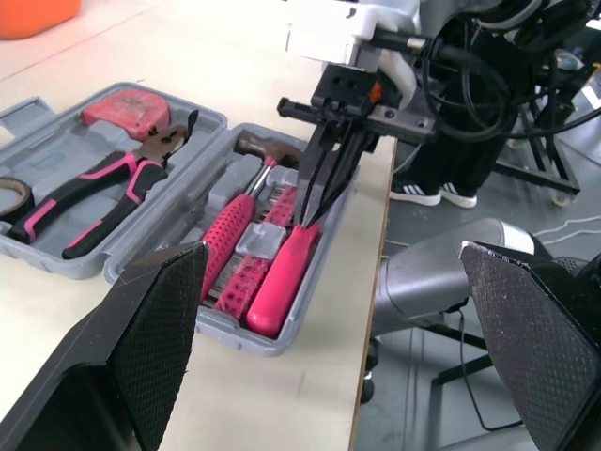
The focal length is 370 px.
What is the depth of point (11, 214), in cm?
23.6
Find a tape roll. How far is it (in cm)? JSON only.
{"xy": [22, 207], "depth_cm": 24.2}
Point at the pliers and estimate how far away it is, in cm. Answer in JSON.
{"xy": [143, 164], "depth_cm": 27.9}
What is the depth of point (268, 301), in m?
0.216
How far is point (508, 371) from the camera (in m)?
0.081
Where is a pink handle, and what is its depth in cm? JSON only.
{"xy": [268, 312], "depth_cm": 21.1}
